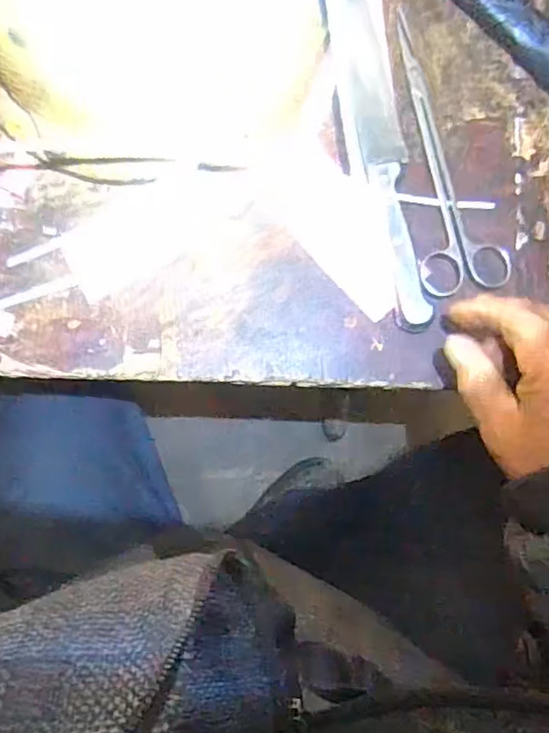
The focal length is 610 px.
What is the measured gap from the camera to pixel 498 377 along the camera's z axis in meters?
0.332

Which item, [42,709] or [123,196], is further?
[123,196]

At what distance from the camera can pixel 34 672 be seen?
149 millimetres

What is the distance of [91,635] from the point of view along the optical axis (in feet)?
0.521

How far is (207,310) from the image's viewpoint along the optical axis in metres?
0.423

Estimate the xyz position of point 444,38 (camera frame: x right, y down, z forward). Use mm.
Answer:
(124, -238, 467)

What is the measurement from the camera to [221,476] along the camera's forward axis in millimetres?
1017

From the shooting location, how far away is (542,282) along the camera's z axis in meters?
0.443

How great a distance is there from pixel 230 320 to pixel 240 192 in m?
0.089

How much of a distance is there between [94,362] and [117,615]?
270mm

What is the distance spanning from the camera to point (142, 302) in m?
0.421

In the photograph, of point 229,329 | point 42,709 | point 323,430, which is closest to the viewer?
point 42,709

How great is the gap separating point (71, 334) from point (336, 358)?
18.2 cm

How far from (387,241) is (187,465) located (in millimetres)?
681

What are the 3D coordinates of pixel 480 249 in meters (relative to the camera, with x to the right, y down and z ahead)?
(0.141, -0.079, 0.429)

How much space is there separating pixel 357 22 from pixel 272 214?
0.152 meters

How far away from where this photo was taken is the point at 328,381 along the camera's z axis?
0.426 m

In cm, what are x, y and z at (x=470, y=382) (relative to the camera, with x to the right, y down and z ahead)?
(10.8, 0.9, 34.0)

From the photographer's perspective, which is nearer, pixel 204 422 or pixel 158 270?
pixel 158 270

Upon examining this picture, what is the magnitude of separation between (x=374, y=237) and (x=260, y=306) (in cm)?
9.2

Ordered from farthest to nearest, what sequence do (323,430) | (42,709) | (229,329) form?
(323,430) → (229,329) → (42,709)

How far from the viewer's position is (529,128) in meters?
0.459

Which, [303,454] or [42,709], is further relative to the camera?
[303,454]
